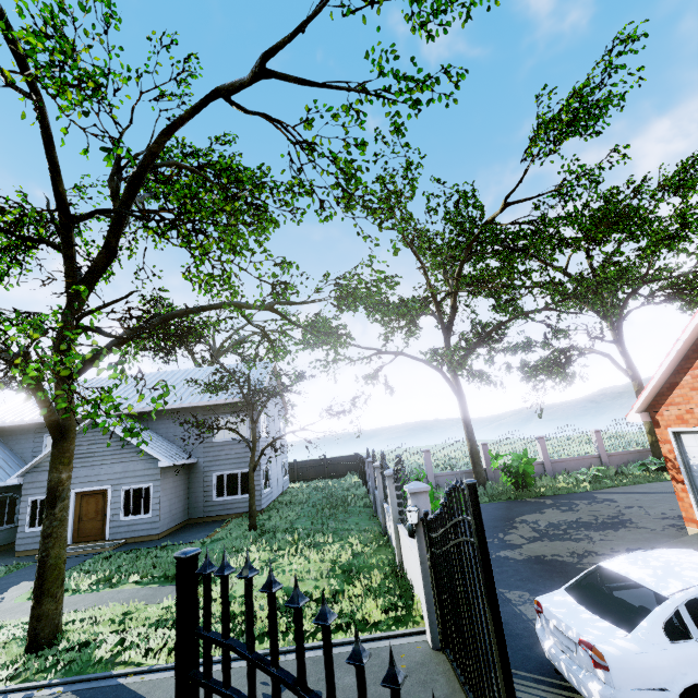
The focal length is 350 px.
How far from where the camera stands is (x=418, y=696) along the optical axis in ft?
16.0

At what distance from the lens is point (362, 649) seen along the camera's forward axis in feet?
5.26

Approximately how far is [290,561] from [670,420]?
1131 cm

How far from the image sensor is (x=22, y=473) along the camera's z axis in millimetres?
15594

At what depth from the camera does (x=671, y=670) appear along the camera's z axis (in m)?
3.70

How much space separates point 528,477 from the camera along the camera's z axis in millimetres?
16141

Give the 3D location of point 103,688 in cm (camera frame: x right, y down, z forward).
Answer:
(-413, 570, 586)

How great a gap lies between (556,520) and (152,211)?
15.8 meters

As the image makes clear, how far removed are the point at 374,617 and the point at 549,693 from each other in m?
3.29

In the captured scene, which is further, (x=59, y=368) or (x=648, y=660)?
(x=59, y=368)

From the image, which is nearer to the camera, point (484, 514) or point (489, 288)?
point (484, 514)

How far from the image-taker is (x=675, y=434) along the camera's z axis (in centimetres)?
941

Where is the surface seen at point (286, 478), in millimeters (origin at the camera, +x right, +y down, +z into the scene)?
(-4832, 9958, 26891)

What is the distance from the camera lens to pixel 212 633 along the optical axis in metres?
2.03

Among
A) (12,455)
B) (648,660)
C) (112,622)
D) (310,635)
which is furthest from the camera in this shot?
(12,455)

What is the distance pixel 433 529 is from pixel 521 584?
159 inches

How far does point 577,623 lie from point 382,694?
9.47 ft

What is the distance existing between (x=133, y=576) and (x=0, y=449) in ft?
44.8

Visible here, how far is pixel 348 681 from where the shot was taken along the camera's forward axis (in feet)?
17.5

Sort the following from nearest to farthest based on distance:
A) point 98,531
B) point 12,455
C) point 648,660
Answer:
1. point 648,660
2. point 98,531
3. point 12,455

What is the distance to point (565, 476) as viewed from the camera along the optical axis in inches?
730

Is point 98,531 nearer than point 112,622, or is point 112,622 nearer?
point 112,622

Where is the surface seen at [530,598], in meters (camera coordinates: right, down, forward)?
(3.73, 5.12, 7.17)
